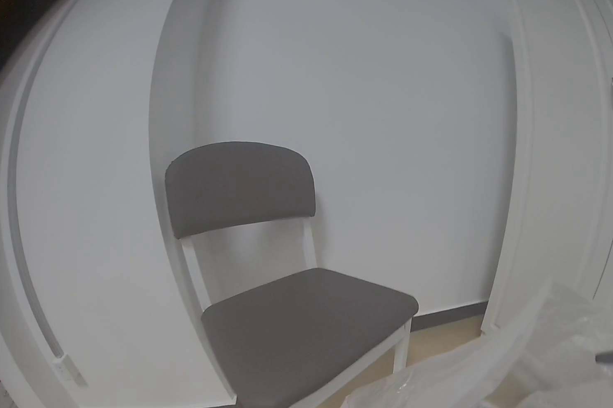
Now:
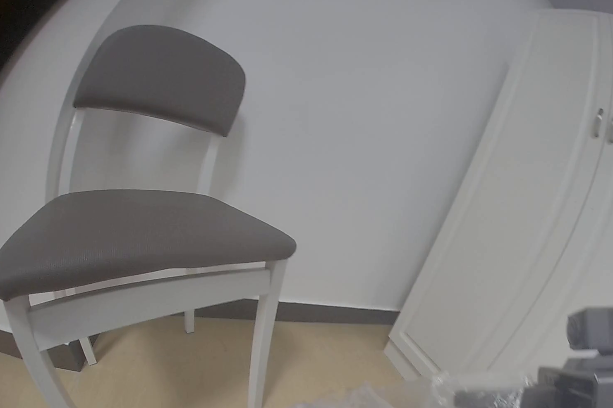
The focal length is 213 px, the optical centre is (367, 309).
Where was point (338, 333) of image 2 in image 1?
[438, 335]
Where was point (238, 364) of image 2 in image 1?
[370, 381]
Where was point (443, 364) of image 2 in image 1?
[534, 346]
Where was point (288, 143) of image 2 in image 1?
[358, 198]
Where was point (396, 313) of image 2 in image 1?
[483, 305]
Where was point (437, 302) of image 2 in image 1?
[518, 293]
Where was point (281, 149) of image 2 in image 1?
[355, 205]
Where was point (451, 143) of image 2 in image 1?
[488, 137]
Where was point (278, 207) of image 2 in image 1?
[367, 252]
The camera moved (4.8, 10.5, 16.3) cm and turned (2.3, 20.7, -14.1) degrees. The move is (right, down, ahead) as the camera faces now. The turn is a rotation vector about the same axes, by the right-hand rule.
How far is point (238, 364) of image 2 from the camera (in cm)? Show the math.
Match in image 1: (370, 381)
Lens distortion: too large to triangulate
Depth ~ 57.4 cm
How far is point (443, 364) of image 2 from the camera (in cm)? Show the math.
Match in image 1: (534, 346)
Lens distortion: too large to triangulate
Depth ~ 67.1 cm
